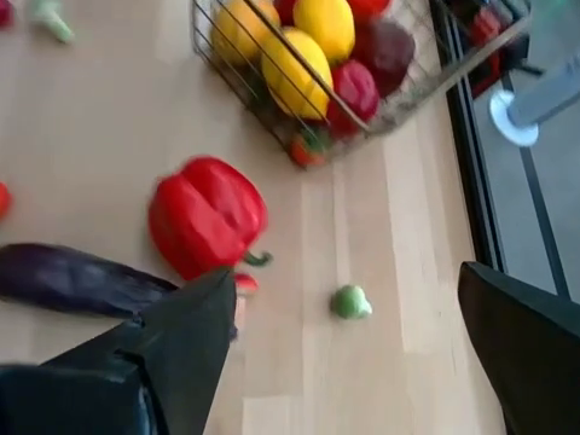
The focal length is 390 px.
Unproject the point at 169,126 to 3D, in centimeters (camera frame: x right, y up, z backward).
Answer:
(-10.4, 7.9, -34.7)

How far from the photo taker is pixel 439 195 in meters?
0.418

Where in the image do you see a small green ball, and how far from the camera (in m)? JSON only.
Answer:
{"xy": [348, 301], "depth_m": 0.320}

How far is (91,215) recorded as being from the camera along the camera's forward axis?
30.1 cm

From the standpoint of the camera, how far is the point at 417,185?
16.29 inches

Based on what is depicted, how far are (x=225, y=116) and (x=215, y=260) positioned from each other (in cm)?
16.5

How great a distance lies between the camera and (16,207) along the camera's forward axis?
11.29 inches

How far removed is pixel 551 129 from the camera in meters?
1.965

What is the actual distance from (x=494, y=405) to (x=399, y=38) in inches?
14.00

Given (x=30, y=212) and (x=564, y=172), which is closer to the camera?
(x=30, y=212)

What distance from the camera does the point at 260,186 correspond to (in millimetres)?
355

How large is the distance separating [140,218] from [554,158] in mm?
2138

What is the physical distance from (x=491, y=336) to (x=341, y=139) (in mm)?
295

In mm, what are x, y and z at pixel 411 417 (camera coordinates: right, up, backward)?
(101, -166, -323)

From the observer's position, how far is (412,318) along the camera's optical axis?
35.6cm

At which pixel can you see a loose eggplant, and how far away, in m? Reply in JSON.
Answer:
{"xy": [73, 280], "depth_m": 0.247}

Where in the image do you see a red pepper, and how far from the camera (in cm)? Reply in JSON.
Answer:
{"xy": [207, 218], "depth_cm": 25.6}

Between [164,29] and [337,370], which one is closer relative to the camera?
[337,370]

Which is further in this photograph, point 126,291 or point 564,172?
point 564,172

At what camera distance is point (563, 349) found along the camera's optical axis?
2.62 inches
